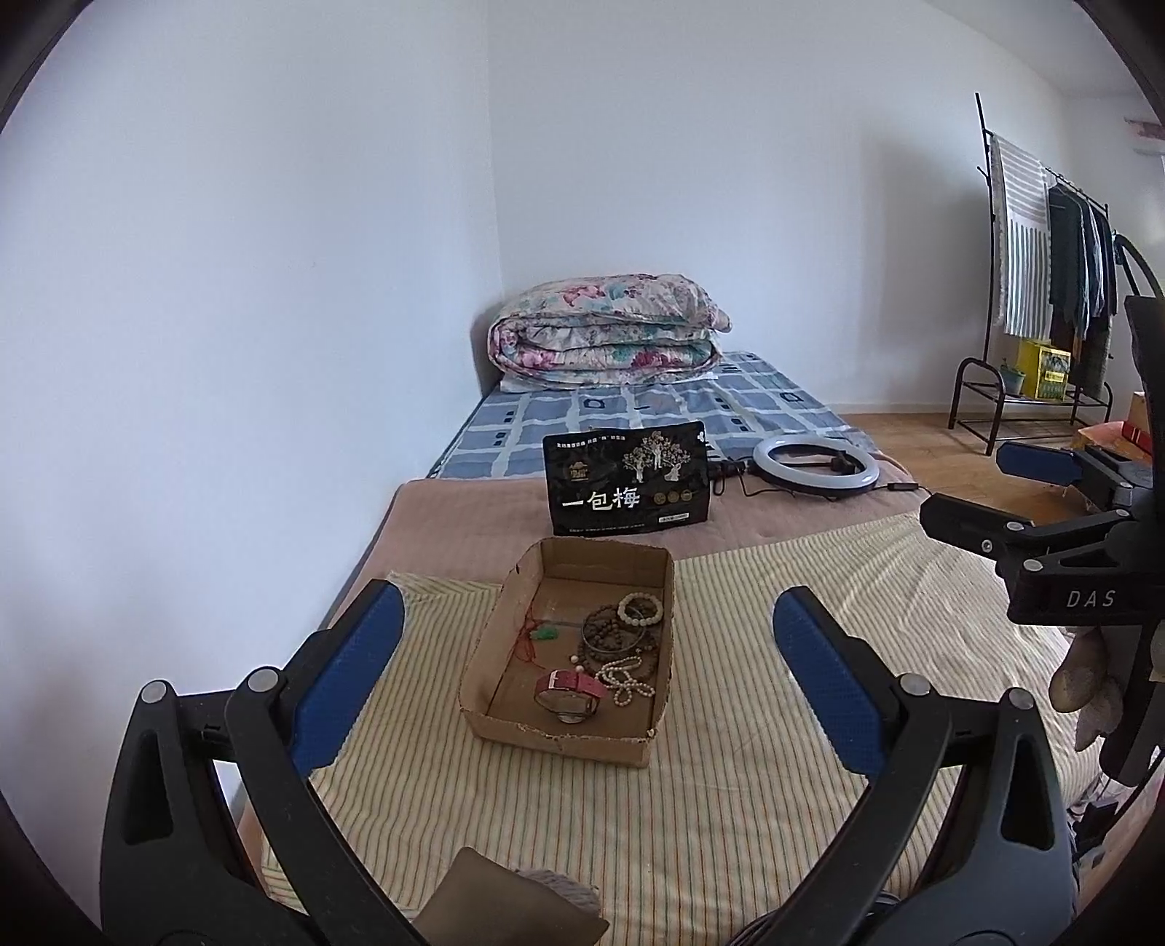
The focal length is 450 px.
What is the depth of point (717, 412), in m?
1.127
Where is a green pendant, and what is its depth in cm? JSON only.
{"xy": [543, 635], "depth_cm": 46.8}
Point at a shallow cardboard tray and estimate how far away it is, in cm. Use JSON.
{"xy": [503, 634], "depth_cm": 43.9}
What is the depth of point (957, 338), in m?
1.687
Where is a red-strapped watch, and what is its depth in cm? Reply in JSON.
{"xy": [572, 692], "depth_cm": 34.4}
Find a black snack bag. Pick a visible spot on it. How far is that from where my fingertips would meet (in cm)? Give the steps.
Where the fingertips would meet: at (583, 576), depth ≈ 13.1 cm
Black snack bag: at (627, 477), depth ≈ 64.1 cm
Ahead = object depth − fingertip depth = 64.1 − 13.1 = 51.0 cm
Right of the fingertips ≈ 6.2 cm
Down from the fingertips ≈ -0.8 cm
Straight-line distance = √(ahead² + right² + down²) = √(51.0² + 6.2² + (-0.8)²) = 51.4 cm
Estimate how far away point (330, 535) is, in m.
0.551
